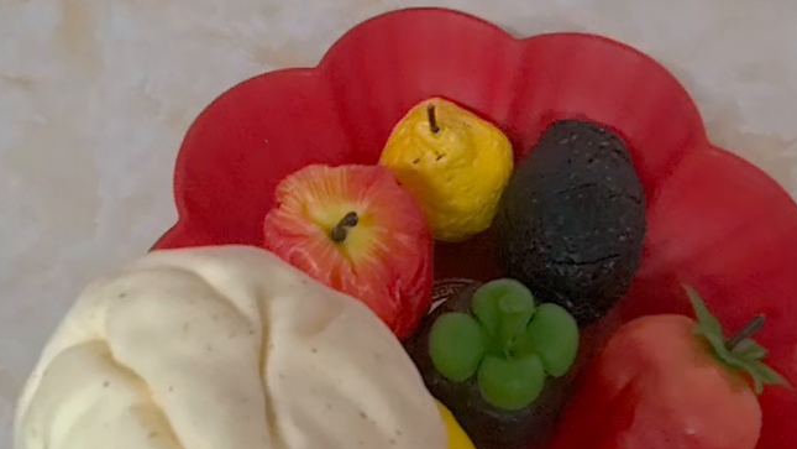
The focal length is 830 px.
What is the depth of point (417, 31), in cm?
35.8
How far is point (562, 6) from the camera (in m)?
0.428
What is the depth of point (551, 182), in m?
0.315
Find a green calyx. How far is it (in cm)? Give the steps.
Location: (512, 344)
Opposite edges: (451, 311), (561, 378)
Span in pixels = sqrt((561 - 451)**2 + (378 - 311)**2) = 129 px
Physical span ~ 4.3 cm
Distance from the camera = focal length * physical span / span in pixels = 830 * 4.3 / 129 = 27.7 cm
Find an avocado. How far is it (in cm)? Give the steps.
Location: (570, 220)
Opposite edges: (514, 172), (640, 257)
Span in pixels = sqrt((640 - 514)**2 + (257 - 172)**2) = 152 px
Physical span ~ 5.5 cm
Distance from the camera = focal length * physical span / span in pixels = 830 * 5.5 / 152 = 30.0 cm
